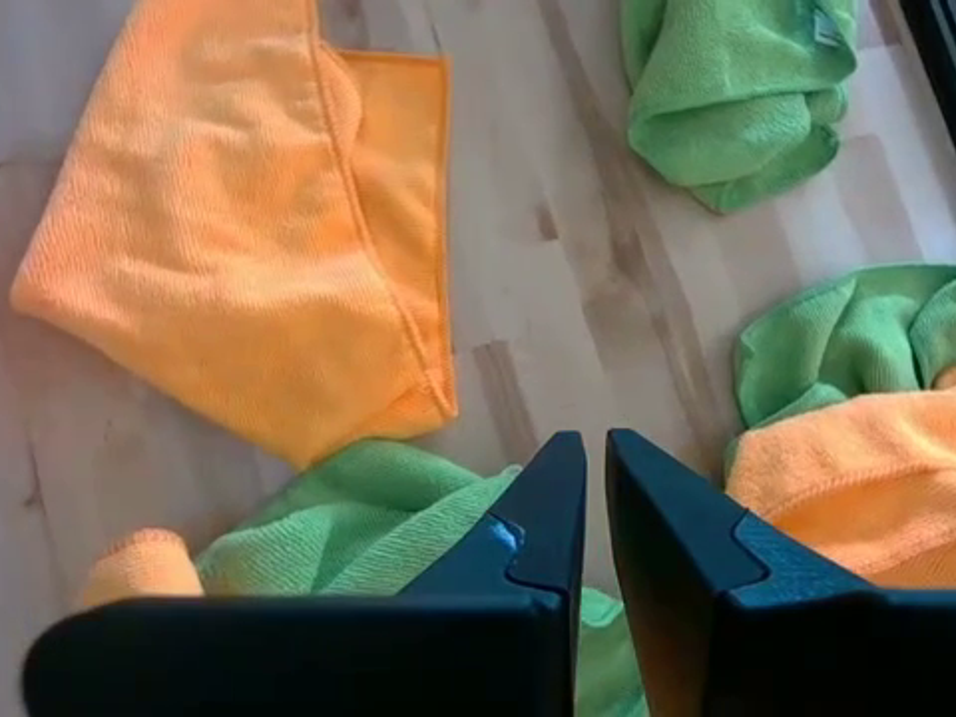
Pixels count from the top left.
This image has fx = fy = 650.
In the gripper's forward direction, the gap from the tips to the orange towel at pixel x=234, y=259 measures 7.5 inches.
With respect to the gripper tips, the lateral displacement of the lime green towel at pixel x=897, y=321 is 7.5 inches to the right.
Moving straight along its axis, the tool tip reaches the level of the lime green towel at pixel x=897, y=321 after 10.1 inches.
Lining my fingers up with the orange towel at pixel x=234, y=259 takes a sideways move of 6.0 inches to the left.
